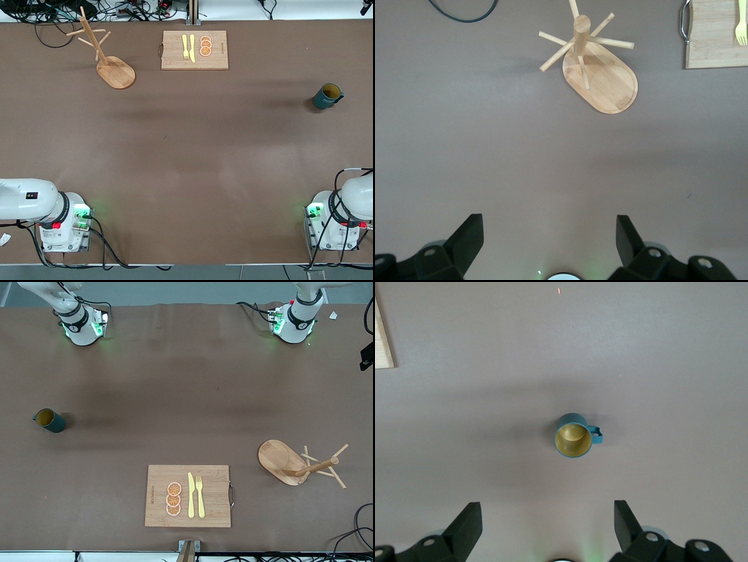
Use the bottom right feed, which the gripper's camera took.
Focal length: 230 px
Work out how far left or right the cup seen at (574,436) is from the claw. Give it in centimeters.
right: 4.4 centimeters
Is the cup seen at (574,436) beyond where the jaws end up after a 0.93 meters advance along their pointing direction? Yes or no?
no
